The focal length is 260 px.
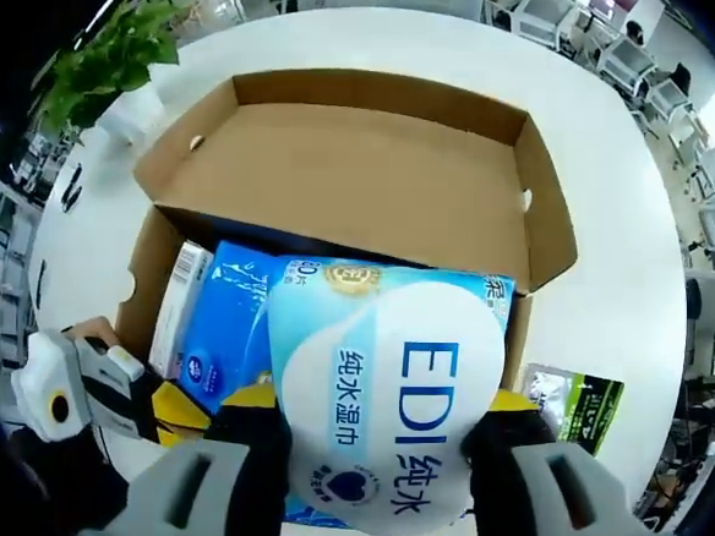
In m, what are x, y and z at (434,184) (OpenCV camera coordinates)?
(0.043, -0.047, 0.135)

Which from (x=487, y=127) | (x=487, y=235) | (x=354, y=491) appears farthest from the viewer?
(x=487, y=127)

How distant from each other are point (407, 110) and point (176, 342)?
0.809 ft

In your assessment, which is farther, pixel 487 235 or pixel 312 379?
pixel 487 235

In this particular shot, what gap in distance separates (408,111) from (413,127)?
0.03 meters

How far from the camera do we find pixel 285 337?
77 millimetres

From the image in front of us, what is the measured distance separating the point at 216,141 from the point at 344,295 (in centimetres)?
18.2

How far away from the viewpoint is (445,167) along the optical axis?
0.14 m

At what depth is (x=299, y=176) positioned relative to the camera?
0.14 metres

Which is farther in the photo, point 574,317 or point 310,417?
point 574,317

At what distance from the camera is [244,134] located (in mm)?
168

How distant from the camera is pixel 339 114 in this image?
17.3 centimetres

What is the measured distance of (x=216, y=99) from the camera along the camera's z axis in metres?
0.18

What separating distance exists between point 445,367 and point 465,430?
2.6 cm

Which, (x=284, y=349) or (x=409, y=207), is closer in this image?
(x=284, y=349)

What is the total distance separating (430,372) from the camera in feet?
0.23

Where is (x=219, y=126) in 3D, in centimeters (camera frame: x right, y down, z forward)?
(-12.4, -12.7, 18.1)

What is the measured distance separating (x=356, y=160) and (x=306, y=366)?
0.12 meters

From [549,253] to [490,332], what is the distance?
0.208 ft

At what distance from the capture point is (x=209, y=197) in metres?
0.14

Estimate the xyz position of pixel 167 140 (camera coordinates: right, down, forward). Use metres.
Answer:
(-0.164, -0.110, 0.156)

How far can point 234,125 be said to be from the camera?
17.7cm

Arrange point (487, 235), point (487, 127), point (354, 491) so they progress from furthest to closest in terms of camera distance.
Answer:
point (487, 127) → point (487, 235) → point (354, 491)
